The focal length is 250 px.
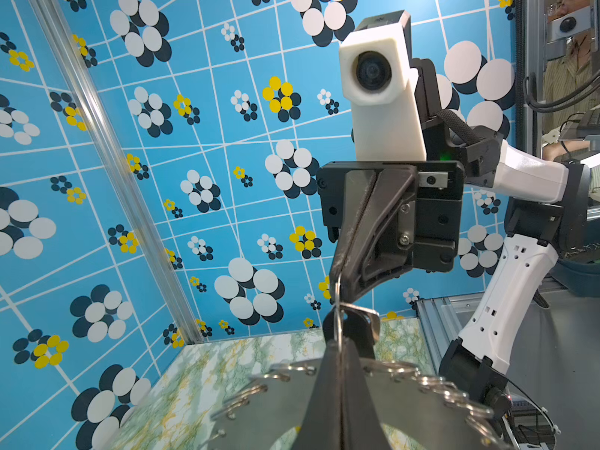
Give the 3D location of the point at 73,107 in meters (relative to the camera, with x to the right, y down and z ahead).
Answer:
(-0.523, -0.261, 0.665)

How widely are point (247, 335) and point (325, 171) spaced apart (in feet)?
2.686

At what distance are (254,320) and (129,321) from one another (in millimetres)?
319

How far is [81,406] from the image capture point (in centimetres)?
63.5

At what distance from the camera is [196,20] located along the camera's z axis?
0.578 metres

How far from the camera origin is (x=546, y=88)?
0.447 m

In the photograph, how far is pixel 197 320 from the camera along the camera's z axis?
2.966 feet

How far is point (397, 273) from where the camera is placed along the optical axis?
143 millimetres

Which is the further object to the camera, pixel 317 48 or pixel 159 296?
pixel 159 296

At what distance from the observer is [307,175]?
0.652 m

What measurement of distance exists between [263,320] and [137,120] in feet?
2.058

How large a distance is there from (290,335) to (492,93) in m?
0.772

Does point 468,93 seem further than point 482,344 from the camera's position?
Yes

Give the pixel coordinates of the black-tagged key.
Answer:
(348, 331)

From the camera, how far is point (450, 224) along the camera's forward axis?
14.8 centimetres

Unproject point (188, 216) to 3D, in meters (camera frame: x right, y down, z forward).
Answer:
(-0.307, -0.027, 0.769)

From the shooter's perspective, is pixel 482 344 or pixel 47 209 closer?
pixel 482 344

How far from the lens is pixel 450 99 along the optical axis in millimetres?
514
